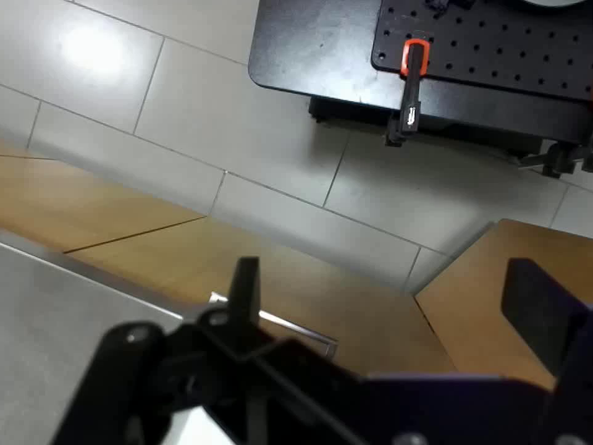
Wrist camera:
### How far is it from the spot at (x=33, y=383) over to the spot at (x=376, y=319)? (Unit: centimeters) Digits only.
50.5

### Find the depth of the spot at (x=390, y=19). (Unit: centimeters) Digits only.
51.0

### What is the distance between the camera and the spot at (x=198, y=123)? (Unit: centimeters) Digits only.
120.5

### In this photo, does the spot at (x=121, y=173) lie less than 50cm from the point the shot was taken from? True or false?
False.

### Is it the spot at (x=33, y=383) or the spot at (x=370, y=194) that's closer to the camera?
spot at (x=33, y=383)

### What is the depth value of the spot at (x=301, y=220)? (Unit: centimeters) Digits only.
120.1

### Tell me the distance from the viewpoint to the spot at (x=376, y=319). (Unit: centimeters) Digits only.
76.3

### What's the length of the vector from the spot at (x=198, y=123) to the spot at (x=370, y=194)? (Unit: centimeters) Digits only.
49.3

